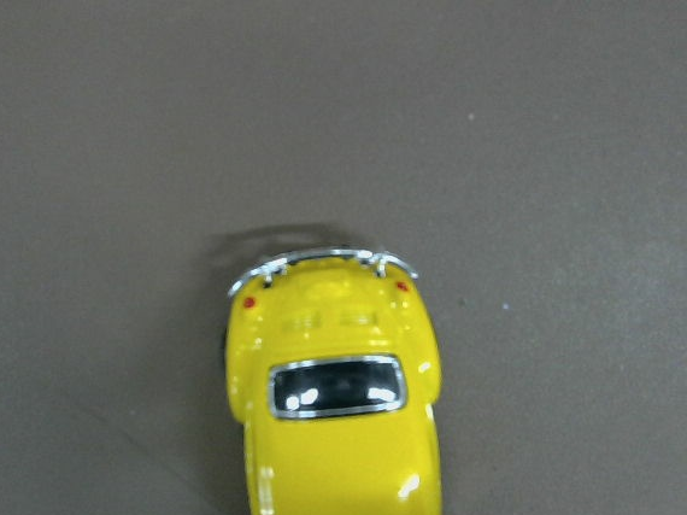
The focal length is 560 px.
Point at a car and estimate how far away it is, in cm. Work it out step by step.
Location: (332, 346)
Edges: (234, 417), (433, 411)
Apparent size = sqrt((433 - 234)^2 + (417 - 411)^2) = 199 px
Actual size ≈ 4.0 cm
Depth = focal length * actual size / apparent size = 560 * 4.0 / 199 = 11.3 cm
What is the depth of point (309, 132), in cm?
12.5
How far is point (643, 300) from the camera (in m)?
0.136
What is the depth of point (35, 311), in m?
0.134
